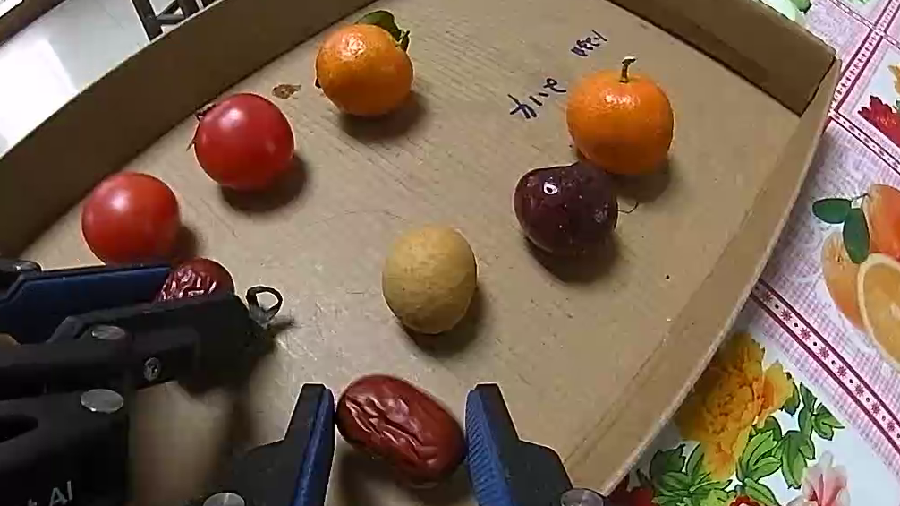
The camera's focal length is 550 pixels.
the pale fuzzy fruit at (427, 278) broader than 6 centimetres
Answer:
No
